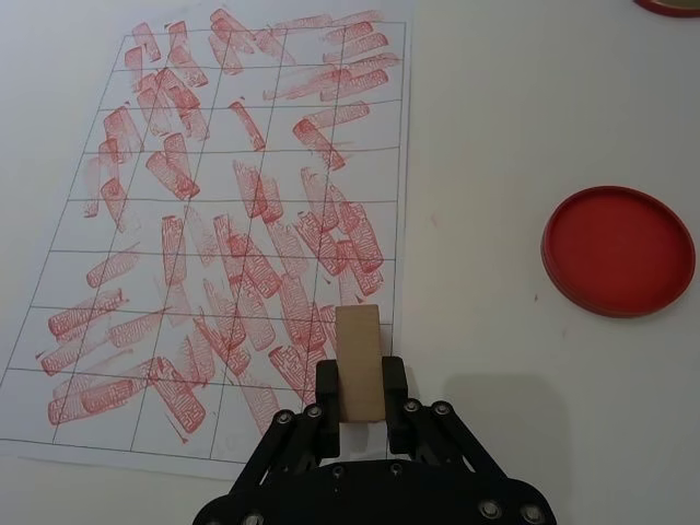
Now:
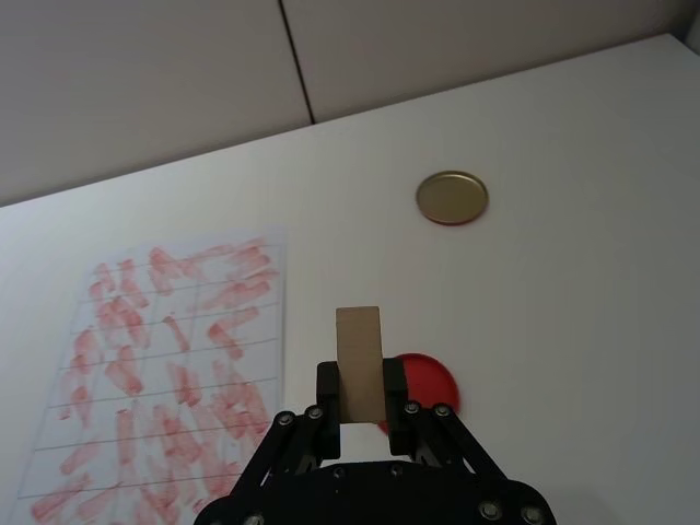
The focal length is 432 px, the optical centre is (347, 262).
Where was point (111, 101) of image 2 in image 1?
out of view
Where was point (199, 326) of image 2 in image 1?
[281, 119]
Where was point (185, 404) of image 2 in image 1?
[259, 219]
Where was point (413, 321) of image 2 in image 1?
[611, 149]
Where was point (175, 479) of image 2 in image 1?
[243, 315]
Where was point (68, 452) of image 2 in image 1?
[96, 259]
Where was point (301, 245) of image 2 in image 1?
[436, 26]
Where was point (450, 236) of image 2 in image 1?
[677, 36]
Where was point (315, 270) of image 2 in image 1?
[458, 63]
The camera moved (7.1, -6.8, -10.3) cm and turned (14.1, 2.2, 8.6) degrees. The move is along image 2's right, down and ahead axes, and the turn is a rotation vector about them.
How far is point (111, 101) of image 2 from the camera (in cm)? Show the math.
Match in image 1: out of view, so can't triangulate
Depth by eye ≈ 45.5 cm
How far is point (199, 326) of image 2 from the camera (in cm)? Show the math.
Match in image 1: (281, 119)
Lens distortion: small
Without the rotation = (281, 119) rotated by (-14.1, -2.2, -8.6) degrees = (255, 241)
Shift in y = 241 - 326 = -85 px
Pixels from centre = 241 - 262 = -21 px
Depth = (focal length * move down - pixels from centre * move ahead) / shift = (432 * (-6.8) - (-21) * (-10.3)) / (-85) = (-2937.6 - 216.3) / (-85) = -3153.9 / (-85) = 37.1 cm
